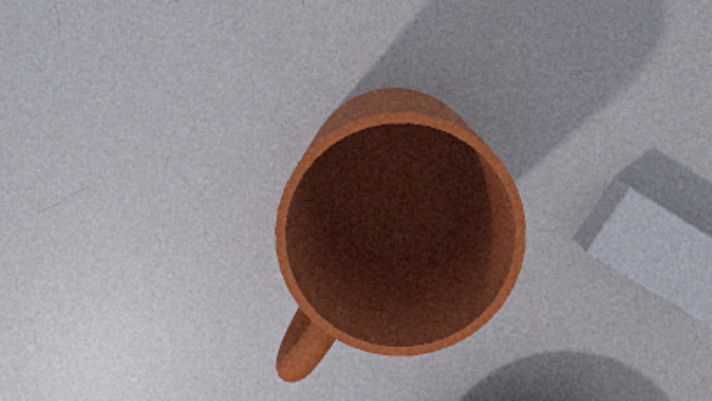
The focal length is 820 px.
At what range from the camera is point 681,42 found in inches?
12.96

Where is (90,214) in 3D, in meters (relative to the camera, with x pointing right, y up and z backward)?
(-0.114, -0.006, -0.350)

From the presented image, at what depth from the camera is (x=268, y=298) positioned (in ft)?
1.167

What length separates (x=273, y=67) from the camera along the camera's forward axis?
336 millimetres

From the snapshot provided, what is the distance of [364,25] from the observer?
1.087ft

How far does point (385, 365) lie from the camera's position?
360mm

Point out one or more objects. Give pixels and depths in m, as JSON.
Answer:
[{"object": "mug", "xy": [394, 232], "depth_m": 0.344}, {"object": "box", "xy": [663, 253], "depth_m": 0.323}]

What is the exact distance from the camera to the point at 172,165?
345 millimetres

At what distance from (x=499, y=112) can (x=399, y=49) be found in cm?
4.9

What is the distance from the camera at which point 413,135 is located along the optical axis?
1.101ft

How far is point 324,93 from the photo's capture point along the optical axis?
1.107ft

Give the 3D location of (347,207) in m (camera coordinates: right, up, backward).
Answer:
(-0.004, -0.003, -0.343)
